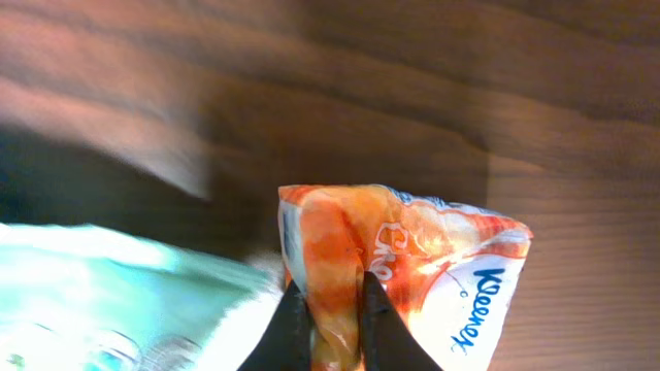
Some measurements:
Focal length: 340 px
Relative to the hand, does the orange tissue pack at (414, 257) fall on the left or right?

The orange tissue pack at (414, 257)? right.

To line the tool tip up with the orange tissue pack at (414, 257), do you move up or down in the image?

Looks like up.

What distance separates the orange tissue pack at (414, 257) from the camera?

It's roughly 9.1 cm from the lens.

